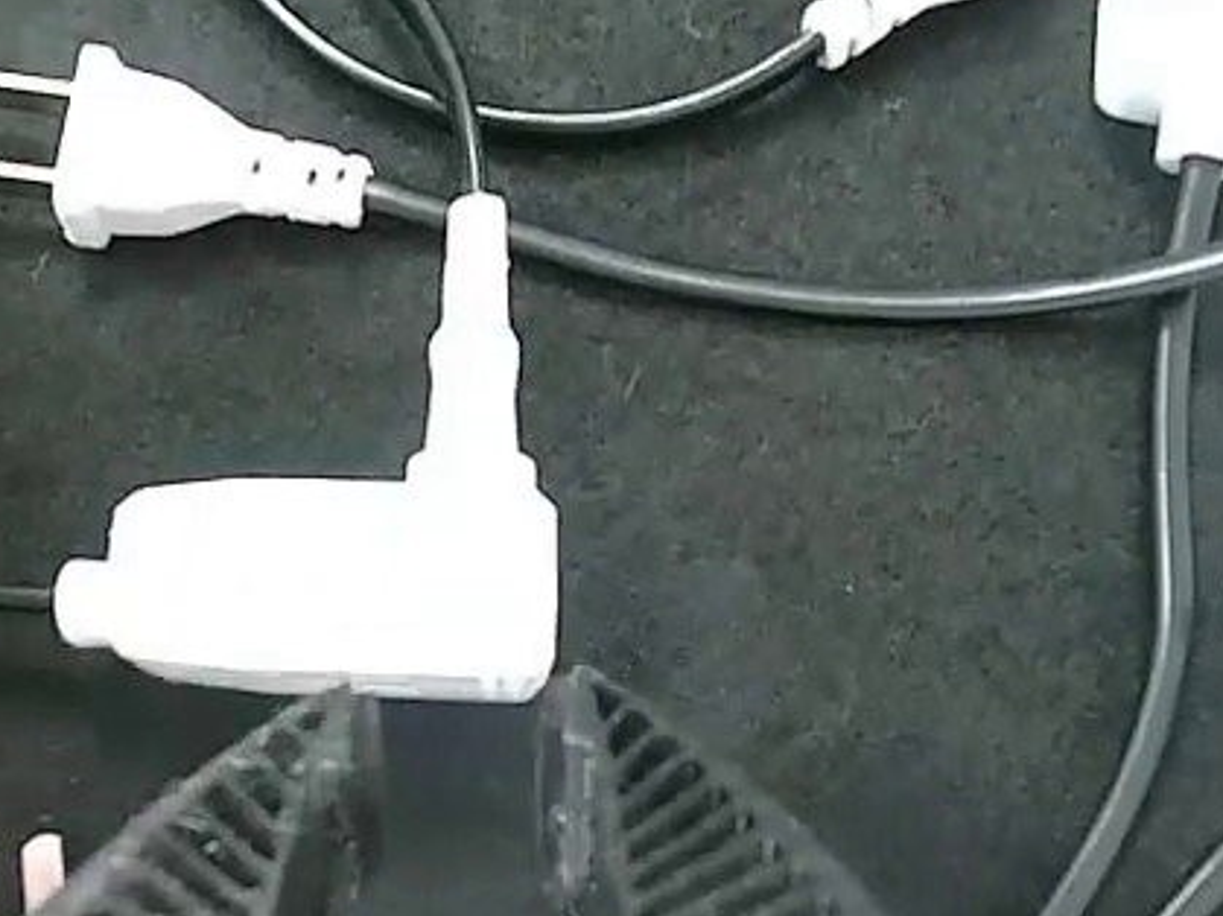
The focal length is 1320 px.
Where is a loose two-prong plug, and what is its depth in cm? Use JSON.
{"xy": [150, 156], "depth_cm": 17.0}
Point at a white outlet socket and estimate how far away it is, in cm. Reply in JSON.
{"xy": [307, 587], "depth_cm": 14.1}
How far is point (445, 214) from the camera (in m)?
0.176
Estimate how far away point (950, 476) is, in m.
0.172
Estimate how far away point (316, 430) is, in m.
0.174
